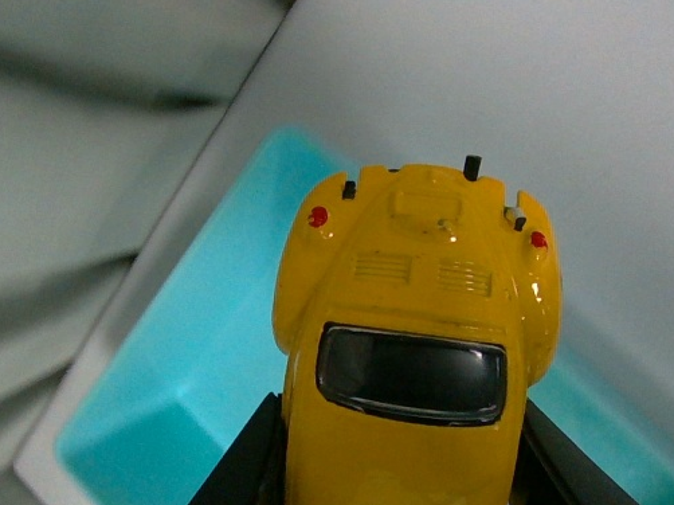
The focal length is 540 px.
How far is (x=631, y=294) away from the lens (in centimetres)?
28.9

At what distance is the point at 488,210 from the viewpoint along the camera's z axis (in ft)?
0.270

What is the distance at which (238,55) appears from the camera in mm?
317

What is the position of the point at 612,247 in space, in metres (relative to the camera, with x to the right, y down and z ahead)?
(0.150, -0.002, 0.290)

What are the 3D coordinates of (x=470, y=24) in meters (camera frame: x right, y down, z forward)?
(0.074, -0.125, 0.303)

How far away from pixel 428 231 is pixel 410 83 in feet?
0.845

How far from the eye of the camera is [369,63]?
0.322 metres

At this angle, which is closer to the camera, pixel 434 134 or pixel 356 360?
pixel 356 360

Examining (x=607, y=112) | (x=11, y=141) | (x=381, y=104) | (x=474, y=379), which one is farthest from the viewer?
(x=381, y=104)

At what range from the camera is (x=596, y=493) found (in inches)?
2.68

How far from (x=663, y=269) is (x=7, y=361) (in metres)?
0.385

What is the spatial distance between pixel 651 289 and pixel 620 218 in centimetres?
4.2

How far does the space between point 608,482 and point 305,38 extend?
1.028 feet

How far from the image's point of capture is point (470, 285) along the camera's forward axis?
0.075 m

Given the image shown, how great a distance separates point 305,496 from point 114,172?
0.803ft

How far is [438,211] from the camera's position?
0.080m

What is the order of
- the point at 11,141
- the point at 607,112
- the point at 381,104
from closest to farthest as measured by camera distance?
the point at 11,141
the point at 607,112
the point at 381,104

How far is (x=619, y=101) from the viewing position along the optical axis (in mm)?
284

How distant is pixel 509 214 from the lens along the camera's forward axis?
3.22 inches

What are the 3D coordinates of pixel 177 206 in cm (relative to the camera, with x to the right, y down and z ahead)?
(-10.8, -3.1, 36.7)

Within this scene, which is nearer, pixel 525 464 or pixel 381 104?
pixel 525 464

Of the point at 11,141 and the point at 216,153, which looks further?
the point at 216,153

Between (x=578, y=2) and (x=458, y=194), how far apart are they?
0.854ft
